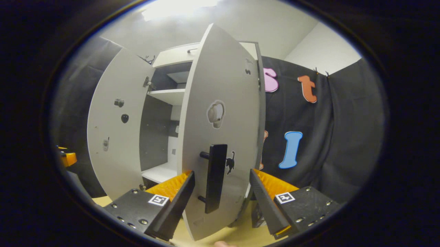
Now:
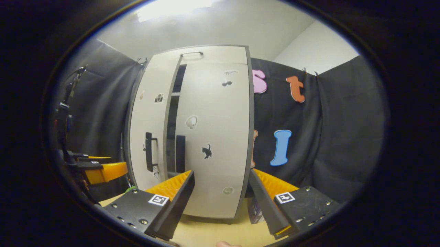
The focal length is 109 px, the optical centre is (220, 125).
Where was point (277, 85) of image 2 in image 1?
[288, 85]
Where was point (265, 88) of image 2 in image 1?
[276, 87]
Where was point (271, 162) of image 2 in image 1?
[280, 165]
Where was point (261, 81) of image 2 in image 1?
[272, 80]
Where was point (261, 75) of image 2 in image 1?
[272, 74]
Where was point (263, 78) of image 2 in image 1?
[274, 77]
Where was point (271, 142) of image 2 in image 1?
[281, 144]
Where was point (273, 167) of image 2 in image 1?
[281, 170]
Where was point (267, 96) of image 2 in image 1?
[278, 96]
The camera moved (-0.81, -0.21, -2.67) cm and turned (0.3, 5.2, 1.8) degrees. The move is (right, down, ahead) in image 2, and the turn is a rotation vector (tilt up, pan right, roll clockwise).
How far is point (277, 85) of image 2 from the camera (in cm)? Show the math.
Match in image 1: (288, 85)
Lens distortion: too large to triangulate
Depth by eye ≈ 68.9 cm
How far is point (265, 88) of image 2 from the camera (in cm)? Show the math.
Match in image 1: (276, 87)
Lens distortion: too large to triangulate
Depth by eye ≈ 69.7 cm
